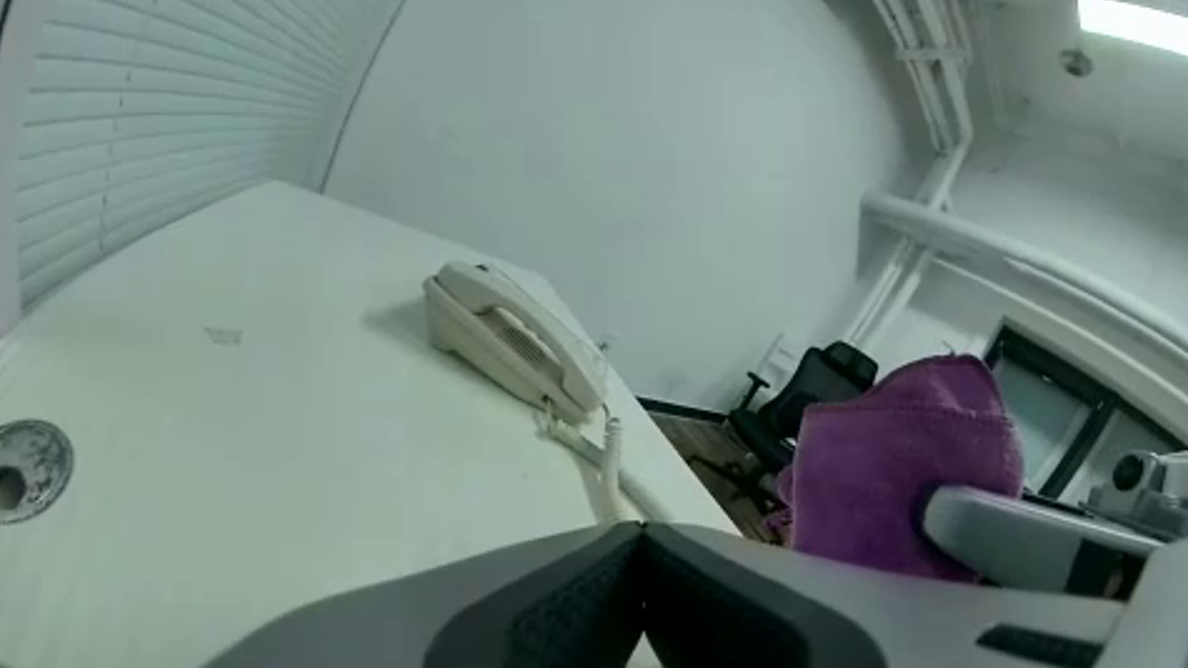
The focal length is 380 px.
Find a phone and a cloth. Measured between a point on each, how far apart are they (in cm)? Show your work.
Phone: at (483, 321), depth ≈ 35.0 cm
Cloth: at (874, 459), depth ≈ 13.6 cm
Offset across the image ≈ 25.8 cm
Depth offset = 35.0 - 13.6 = 21.4 cm
Total distance = √(offset across the image² + depth offset²) = √(25.8² + 21.4²) = 33.5 cm
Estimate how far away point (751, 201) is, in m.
1.899
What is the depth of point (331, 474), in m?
0.186
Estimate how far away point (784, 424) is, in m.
1.984
